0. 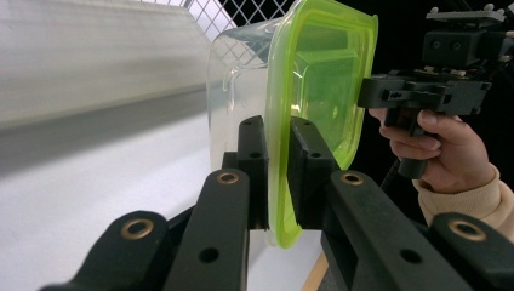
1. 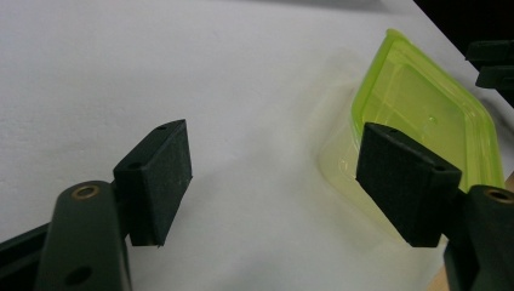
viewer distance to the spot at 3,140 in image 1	0.105 m
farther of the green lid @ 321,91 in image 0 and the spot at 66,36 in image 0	The spot at 66,36 in image 0
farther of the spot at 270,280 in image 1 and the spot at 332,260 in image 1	The spot at 332,260 in image 1
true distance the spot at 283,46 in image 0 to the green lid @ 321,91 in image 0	0.105 m
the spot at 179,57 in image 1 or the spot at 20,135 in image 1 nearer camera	The spot at 20,135 in image 1
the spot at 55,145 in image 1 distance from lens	0.112 m
